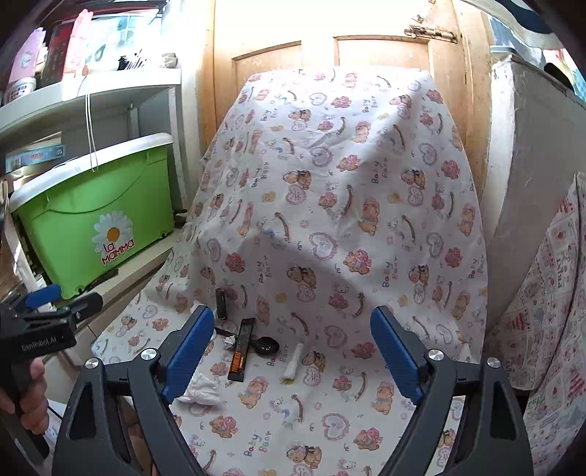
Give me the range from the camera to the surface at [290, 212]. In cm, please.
26.7 cm

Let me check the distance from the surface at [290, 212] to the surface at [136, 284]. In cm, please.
42.1 cm

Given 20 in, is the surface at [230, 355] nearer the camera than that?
Yes

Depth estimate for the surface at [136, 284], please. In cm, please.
43.3 cm

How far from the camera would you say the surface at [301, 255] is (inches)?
9.8 in

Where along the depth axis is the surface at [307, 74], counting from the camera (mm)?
336 mm

